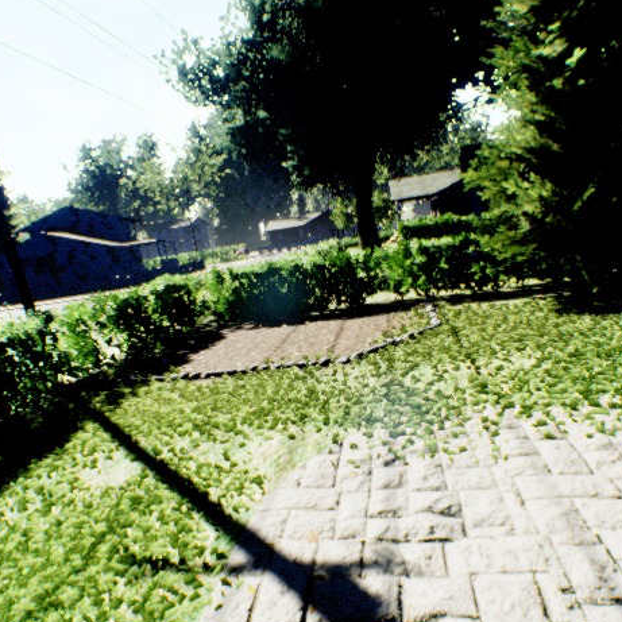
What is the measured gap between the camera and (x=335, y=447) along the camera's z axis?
5162 millimetres

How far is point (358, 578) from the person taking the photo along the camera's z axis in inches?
122

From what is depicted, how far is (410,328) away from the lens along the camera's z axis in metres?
10.1

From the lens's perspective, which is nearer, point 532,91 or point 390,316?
point 532,91

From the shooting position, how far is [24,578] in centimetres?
367

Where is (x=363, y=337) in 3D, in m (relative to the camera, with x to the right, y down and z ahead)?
(1.27, 0.68, 10.17)

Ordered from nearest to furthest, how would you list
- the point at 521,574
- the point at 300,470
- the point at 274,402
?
the point at 521,574 < the point at 300,470 < the point at 274,402

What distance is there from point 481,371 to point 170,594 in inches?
213

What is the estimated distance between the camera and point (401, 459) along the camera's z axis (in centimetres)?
464

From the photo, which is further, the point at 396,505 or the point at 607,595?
the point at 396,505

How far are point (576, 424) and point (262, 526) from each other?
12.1 feet

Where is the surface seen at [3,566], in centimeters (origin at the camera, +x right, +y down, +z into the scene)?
(-284, 237, 392)

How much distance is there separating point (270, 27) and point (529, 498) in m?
24.9

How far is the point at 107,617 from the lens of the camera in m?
3.12

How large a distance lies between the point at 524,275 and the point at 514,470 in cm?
976

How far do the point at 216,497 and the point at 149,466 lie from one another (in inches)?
57.1

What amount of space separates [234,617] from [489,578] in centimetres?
185

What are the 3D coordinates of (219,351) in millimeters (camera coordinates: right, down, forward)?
(-2340, 1091, 11169)

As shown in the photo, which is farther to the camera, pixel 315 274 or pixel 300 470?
pixel 315 274

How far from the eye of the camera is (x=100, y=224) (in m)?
56.9

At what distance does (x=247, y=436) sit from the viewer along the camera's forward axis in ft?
18.9

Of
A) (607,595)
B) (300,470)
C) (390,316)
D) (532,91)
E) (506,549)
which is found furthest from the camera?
(390,316)

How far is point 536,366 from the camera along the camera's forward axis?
6.53 metres
